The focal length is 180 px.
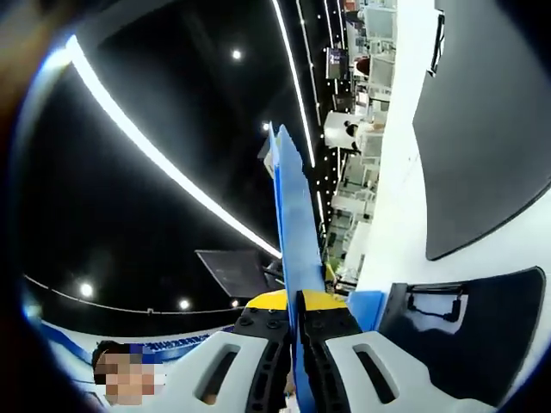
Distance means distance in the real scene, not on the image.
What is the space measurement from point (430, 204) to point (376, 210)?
0.639m

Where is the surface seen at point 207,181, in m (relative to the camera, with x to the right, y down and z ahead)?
(-1.323, -0.410, 2.510)

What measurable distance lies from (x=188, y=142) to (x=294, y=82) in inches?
118.11

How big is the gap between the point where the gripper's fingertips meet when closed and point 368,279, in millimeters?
487

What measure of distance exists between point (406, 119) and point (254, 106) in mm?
3213

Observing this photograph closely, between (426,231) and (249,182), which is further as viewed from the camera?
(249,182)

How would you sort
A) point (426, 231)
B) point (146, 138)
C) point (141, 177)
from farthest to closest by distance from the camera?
point (141, 177)
point (146, 138)
point (426, 231)

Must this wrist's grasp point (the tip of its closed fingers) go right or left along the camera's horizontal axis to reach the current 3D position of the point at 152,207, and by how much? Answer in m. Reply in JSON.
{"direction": "left", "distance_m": 1.746}

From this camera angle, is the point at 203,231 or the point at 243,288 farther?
the point at 203,231

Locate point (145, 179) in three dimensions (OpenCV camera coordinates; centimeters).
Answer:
(-172.1, -34.2, 155.4)

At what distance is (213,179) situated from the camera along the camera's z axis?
262.3cm

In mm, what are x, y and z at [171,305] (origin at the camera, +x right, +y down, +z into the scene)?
(-1908, 1501, 2057)

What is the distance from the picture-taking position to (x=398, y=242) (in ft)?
1.069

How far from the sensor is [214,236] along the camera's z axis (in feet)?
9.284

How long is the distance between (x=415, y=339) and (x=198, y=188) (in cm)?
219.3

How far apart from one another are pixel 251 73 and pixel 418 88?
331.0cm

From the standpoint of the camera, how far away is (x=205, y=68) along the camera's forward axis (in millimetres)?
1735

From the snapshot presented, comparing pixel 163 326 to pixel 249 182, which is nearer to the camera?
pixel 163 326

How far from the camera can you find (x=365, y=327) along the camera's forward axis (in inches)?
11.39

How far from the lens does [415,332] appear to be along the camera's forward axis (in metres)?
0.122

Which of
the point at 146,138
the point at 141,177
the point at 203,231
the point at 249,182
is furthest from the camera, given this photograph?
the point at 249,182

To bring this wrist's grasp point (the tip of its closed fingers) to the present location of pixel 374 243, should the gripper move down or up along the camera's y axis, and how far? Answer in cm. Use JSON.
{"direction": "down", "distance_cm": 7.3}

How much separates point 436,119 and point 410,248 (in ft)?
0.645

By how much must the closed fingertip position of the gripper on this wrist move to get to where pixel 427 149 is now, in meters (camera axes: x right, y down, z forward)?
(0.167, -0.136, 0.061)

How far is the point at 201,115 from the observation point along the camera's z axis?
204.8 centimetres

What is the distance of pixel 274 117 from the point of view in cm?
354.3

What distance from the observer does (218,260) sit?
91.7 centimetres
